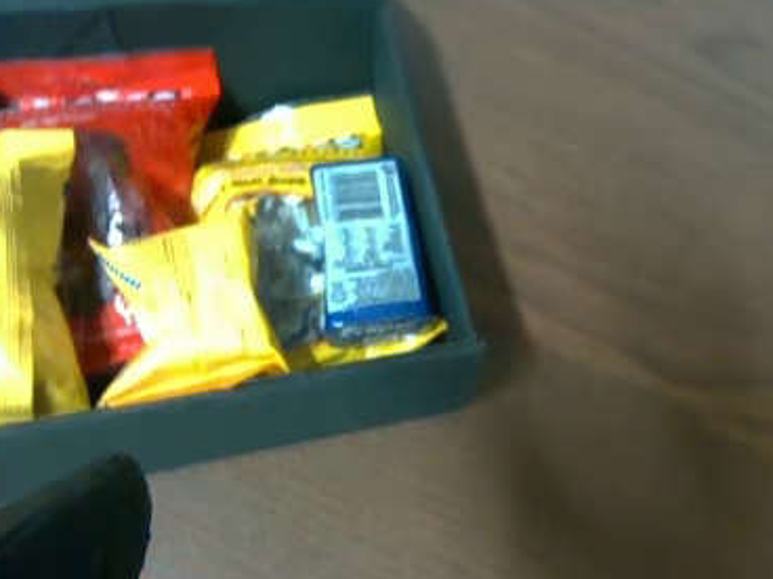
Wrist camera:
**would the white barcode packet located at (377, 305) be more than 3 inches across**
no

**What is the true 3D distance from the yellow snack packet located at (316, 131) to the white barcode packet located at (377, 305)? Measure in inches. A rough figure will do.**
~5 inches

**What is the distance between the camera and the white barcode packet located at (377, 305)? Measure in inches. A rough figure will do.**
~10 inches

